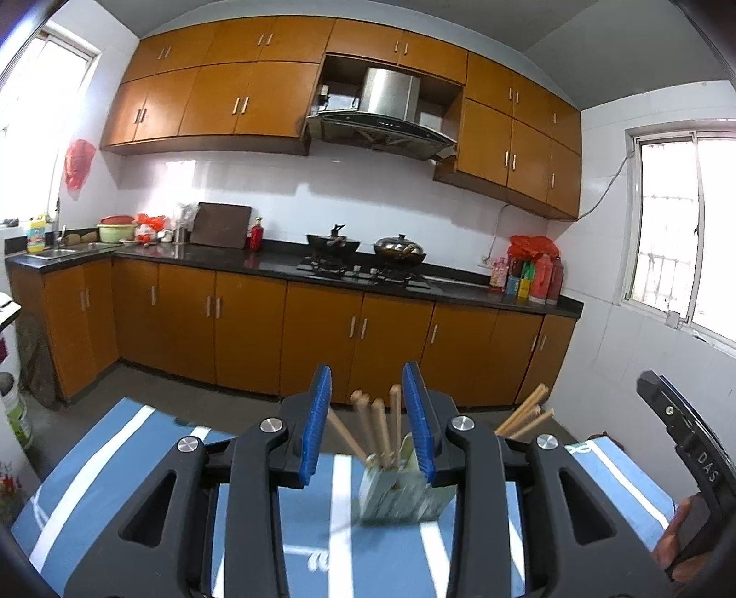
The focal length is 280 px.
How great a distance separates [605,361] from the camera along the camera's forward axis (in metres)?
1.323

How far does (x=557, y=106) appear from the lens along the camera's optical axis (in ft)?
4.716

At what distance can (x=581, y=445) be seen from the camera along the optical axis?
0.509 m

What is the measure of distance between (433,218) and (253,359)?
4.872 ft

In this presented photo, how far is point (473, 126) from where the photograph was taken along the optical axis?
1440 millimetres

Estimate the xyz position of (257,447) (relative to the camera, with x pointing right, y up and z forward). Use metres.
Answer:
(-0.032, -0.044, 0.071)

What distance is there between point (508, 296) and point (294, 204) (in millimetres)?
1594

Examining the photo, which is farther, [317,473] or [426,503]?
[317,473]

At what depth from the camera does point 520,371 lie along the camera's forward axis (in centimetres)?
165.5

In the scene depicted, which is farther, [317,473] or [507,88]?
[507,88]

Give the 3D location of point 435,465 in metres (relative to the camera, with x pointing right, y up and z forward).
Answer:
(0.020, -0.048, 0.070)

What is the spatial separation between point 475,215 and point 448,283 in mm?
588

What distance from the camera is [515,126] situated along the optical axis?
1.459m

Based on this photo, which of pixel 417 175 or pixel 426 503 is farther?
pixel 417 175

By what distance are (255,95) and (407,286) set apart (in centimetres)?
142.5

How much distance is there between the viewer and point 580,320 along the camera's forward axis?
5.276 feet

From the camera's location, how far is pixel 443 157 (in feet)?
5.376

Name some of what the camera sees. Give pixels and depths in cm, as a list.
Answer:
- black counter (276, 265): 143.9 cm
